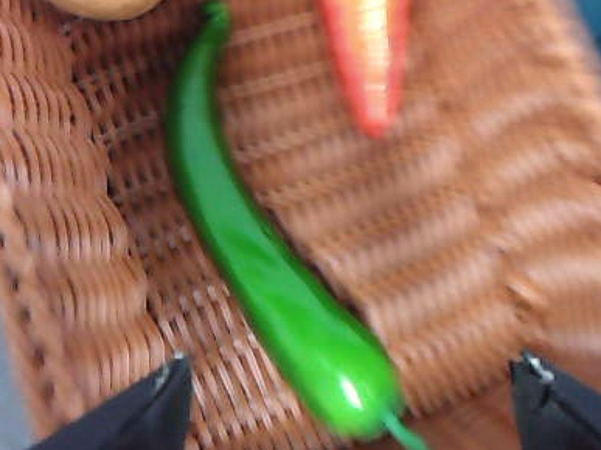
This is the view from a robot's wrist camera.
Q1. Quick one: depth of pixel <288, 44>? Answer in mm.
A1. The camera is 286 millimetres from pixel <288, 44>.

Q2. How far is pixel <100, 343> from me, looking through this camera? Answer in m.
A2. Close to 0.214 metres.

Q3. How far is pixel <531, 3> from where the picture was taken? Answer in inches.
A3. 9.5 inches, roughly.

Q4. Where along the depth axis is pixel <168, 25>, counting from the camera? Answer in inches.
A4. 11.0 inches, roughly.

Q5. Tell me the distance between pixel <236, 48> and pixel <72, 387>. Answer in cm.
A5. 14.7 centimetres or so.

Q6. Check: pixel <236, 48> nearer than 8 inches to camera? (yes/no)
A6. no

